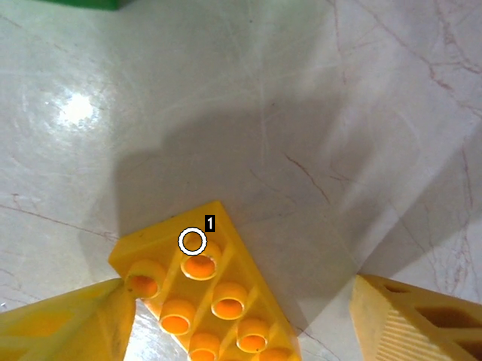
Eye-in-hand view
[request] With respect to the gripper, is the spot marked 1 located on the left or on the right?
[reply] Left
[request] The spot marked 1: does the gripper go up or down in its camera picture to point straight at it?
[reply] Up
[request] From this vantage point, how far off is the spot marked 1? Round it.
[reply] 7 cm
